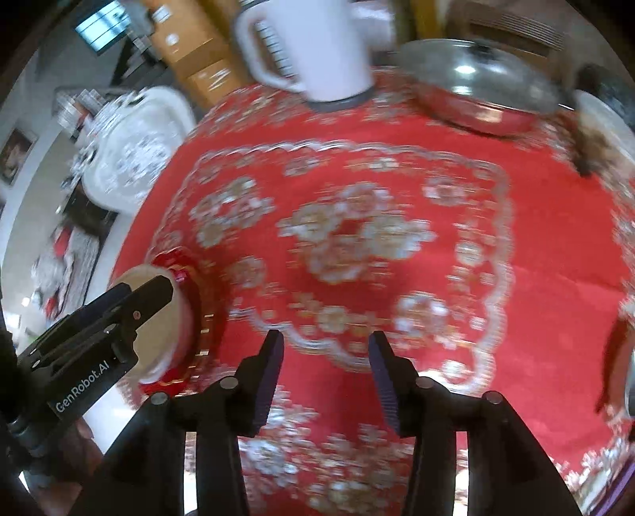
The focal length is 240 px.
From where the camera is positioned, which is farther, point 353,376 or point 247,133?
point 247,133

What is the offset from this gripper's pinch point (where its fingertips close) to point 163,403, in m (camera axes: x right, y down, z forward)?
(-0.059, 0.010, -0.065)

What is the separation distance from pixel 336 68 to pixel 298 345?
397 mm

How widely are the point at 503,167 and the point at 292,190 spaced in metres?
0.286

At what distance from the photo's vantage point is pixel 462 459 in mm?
149

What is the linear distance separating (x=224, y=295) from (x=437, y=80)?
1.546 ft

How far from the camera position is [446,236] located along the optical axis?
0.229 metres

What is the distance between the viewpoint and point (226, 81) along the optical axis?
32.14 inches

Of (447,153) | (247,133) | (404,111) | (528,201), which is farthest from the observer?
(247,133)

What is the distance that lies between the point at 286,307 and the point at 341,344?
7.3 centimetres

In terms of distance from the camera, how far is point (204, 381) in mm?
257

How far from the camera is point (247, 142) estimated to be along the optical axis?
399mm

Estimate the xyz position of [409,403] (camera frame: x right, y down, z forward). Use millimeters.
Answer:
(30, 46, 74)

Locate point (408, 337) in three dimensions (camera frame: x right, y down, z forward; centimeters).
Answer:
(7.8, 5.9, 21.0)

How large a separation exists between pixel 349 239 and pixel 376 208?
48mm

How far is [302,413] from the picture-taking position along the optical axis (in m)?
0.215

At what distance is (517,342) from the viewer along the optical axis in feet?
0.564

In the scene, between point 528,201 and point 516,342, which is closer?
point 516,342

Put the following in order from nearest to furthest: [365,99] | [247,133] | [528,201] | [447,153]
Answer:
[528,201] → [447,153] → [365,99] → [247,133]

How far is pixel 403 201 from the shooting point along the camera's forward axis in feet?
0.845

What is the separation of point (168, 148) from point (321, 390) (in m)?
0.934

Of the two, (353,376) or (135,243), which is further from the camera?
(135,243)

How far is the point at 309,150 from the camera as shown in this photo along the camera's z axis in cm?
33.3

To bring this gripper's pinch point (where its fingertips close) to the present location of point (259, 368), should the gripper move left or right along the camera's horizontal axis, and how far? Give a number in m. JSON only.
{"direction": "left", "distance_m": 0.028}

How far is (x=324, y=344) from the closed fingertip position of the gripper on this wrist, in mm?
109

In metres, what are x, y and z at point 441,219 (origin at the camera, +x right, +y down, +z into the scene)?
(0.125, -0.058, 0.237)

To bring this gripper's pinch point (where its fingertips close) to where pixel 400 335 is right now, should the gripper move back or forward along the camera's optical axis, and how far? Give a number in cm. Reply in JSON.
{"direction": "forward", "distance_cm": 8.4}
